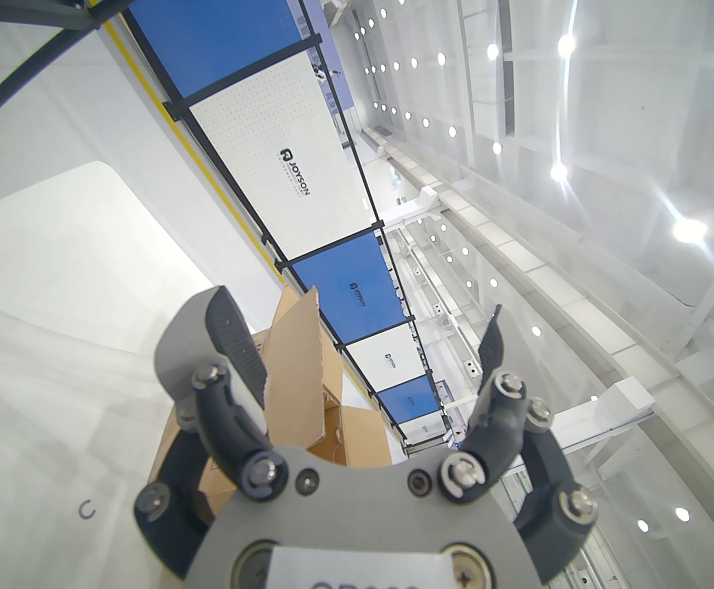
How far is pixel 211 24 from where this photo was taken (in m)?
1.607

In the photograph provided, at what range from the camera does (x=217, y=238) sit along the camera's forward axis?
6.388 feet

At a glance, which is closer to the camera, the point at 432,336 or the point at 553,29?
the point at 553,29

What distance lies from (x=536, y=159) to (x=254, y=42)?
4.658 m

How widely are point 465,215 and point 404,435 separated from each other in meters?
5.483

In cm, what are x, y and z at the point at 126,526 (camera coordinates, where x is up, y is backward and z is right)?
(-26.5, -27.4, -27.0)

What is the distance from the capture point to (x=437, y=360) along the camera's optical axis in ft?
22.314

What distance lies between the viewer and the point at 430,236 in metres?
8.223

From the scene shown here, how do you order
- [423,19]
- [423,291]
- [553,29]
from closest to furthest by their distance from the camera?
[553,29], [423,19], [423,291]

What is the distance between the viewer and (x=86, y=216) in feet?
1.195

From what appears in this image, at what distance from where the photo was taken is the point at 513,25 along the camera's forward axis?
3450 mm

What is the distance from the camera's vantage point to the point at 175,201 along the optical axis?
5.341 ft

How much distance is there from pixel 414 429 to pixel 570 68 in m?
6.570

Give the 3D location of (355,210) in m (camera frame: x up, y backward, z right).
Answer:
(0.843, -2.657, -0.070)

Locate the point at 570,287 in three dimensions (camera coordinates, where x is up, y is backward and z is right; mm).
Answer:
(144, -5147, 4121)

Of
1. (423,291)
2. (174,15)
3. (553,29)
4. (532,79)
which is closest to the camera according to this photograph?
(174,15)

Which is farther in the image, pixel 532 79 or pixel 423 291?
pixel 423 291

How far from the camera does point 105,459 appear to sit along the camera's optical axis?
0.284m

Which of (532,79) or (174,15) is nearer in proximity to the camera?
(174,15)

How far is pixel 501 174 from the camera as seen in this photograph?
17.723 feet

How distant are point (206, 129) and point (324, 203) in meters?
1.099

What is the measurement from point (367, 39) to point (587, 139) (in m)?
6.651

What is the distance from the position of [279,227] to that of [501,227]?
5563 mm
